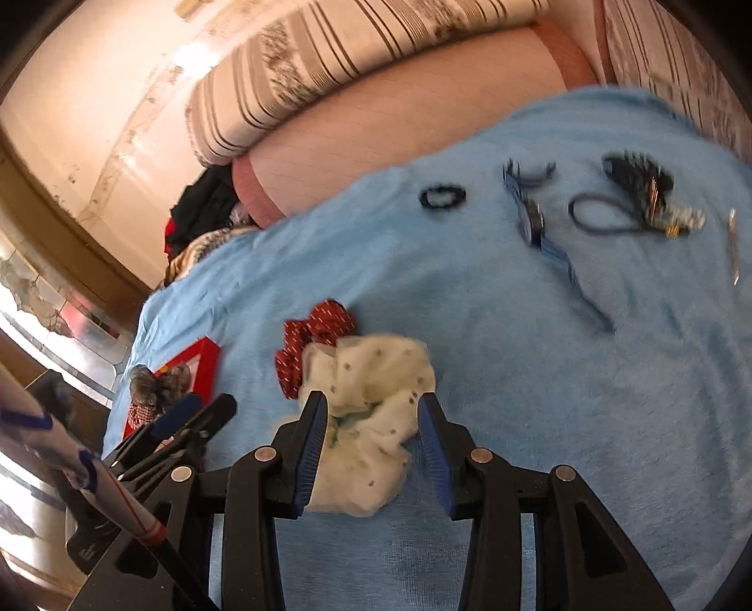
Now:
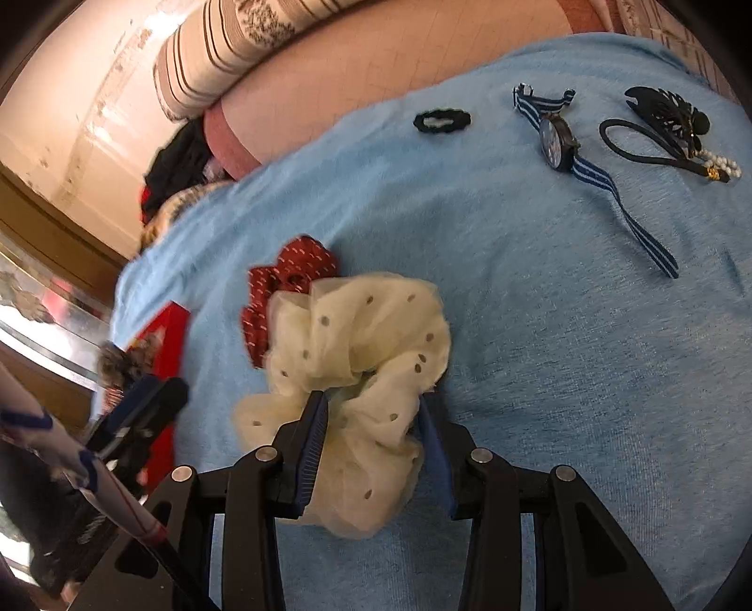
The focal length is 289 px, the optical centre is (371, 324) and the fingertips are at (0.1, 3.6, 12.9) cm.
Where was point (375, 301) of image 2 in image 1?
[382, 353]
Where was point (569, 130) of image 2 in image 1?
[538, 214]
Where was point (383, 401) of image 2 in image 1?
[386, 421]
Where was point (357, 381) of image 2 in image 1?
[368, 408]
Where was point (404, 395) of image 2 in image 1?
[401, 418]
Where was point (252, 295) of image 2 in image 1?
[286, 341]
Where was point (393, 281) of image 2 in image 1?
[396, 340]
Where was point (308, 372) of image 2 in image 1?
[333, 402]
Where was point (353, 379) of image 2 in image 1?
[365, 407]
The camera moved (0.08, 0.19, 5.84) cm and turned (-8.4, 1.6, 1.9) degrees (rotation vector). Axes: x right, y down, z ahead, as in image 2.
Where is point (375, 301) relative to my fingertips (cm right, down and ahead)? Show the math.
Same point in image 1: (382, 353)
Lens distortion: small
Without the rotation = (382, 353) rotated by (8.4, -1.6, -1.9) degrees = (374, 310)
Parallax in y = 310 - 301 = 9 px, too small to triangulate
Depth ≈ 12.7 cm
Right of the camera = (x - centre x) * depth / focal length = (375 - 371) * 12.7 / 289 = 0.2 cm
Down from the camera = (y - centre y) * depth / focal length = (301 - 324) * 12.7 / 289 = -1.0 cm
From the fingertips = (right, down, depth) - fingertips = (0.2, -1.0, 12.7) - (0.1, 3.6, 12.9) = (0.1, -4.6, -0.2) cm
Would the fingertips close on that exact spot? no
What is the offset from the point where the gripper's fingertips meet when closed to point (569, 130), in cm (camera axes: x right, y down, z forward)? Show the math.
Same point in image 1: (538, 214)
Lens distortion: too large to triangulate
Depth ≈ 11.6 cm
Right of the camera ≈ 12.3 cm
Down from the camera ≈ -12.1 cm
From the fingertips = (right, down, depth) - fingertips = (12.3, -12.1, 11.6) - (0.1, 3.6, 12.9) = (12.2, -15.7, -1.3) cm
Would the fingertips close on that exact spot? no
